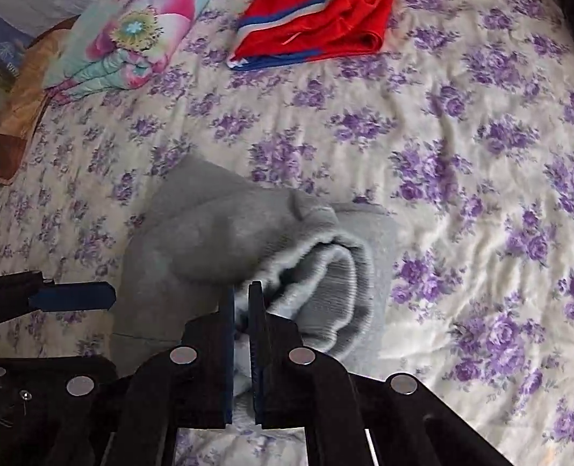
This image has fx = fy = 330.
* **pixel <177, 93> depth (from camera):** 462 millimeters
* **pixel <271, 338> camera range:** 97 millimeters
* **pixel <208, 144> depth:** 394 millimeters
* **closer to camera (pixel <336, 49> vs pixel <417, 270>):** pixel <417, 270>
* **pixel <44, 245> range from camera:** 449 millimeters
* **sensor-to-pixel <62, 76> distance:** 548 millimeters
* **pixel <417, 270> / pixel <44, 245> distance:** 548 millimeters
